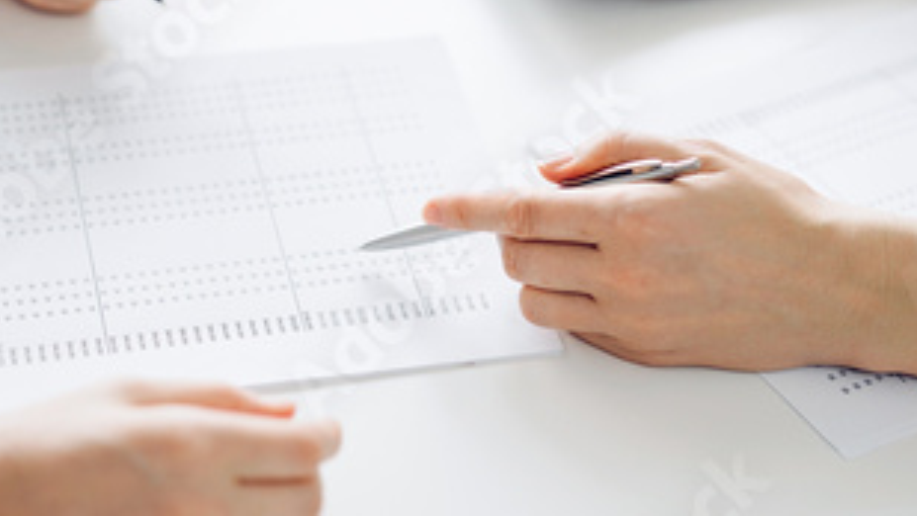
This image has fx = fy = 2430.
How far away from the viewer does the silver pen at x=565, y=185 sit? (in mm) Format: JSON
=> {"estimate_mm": 841}
